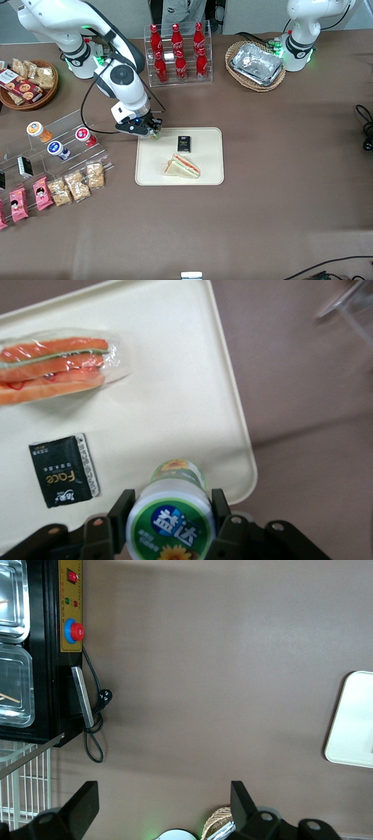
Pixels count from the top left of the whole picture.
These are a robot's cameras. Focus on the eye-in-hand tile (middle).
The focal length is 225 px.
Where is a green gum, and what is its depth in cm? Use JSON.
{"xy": [170, 520], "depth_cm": 12.9}
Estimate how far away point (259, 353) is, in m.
0.247
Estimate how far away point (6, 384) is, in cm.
16.7
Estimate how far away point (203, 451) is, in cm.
25.8
